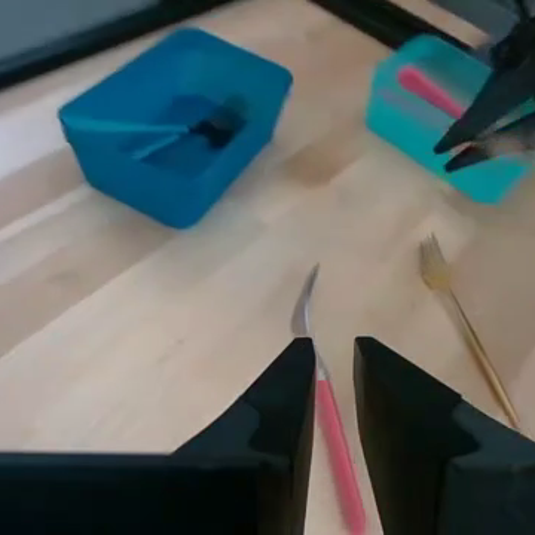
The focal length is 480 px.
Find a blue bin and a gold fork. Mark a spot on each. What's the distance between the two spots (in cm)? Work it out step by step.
Blue bin: pixel (195, 73), depth ≈ 49.1 cm
Gold fork: pixel (436, 268), depth ≈ 41.6 cm
Gap in the image plane ≈ 29.9 cm
Depth gap = 49.1 - 41.6 = 7.5 cm
Distance = √(gap in the image plane² + depth gap²) = √(29.9² + 7.5²) = 30.8 cm
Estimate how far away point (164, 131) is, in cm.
42.2
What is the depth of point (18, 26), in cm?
52.2
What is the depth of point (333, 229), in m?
0.44
